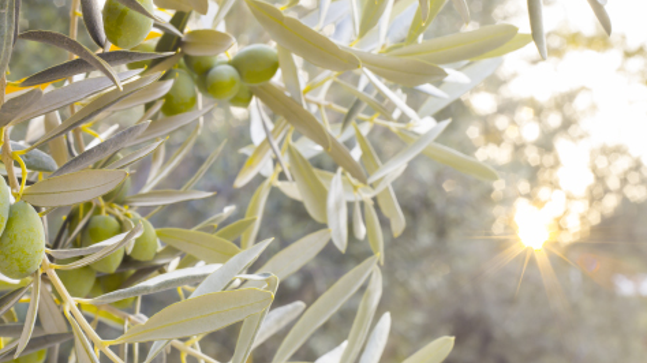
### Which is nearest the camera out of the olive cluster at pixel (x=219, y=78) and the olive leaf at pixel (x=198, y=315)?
olive leaf

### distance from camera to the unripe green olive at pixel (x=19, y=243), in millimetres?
210

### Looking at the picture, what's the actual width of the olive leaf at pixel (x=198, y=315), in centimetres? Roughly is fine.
1

